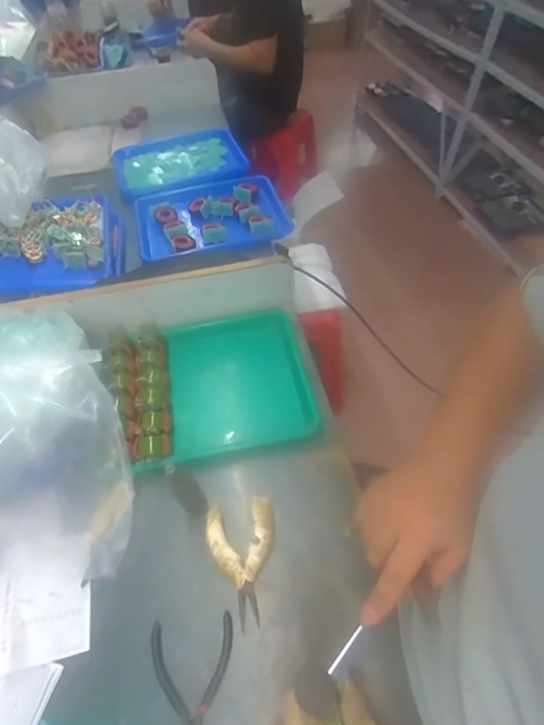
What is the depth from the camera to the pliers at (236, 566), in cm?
46.7
